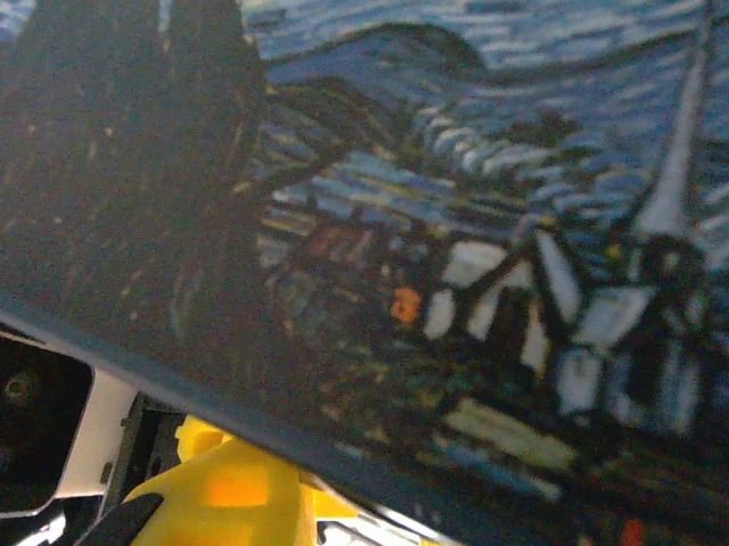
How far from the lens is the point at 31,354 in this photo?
0.382ft

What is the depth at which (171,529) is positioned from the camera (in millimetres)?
56

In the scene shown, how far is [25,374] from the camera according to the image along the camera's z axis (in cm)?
11.7

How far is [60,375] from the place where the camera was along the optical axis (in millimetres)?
125

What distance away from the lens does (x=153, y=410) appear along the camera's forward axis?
141 millimetres

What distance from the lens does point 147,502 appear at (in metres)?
0.057

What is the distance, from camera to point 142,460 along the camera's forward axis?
5.63 inches

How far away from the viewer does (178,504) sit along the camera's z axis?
0.186 ft
